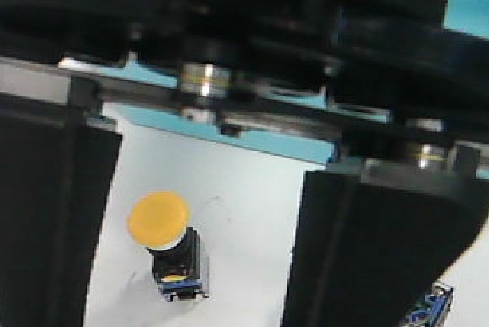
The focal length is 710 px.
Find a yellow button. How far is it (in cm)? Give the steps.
Location: (158, 220)
Edge pixels: (128, 220), (187, 220)
Size in pixels = 187 - 128 = 59 px
Real size ~ 3.5 cm
Distance from the camera = focal length * real size / size in pixels = 710 * 3.5 / 59 = 42.1 cm
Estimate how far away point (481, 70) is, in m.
0.104
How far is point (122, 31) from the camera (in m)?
0.108
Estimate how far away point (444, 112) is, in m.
0.117
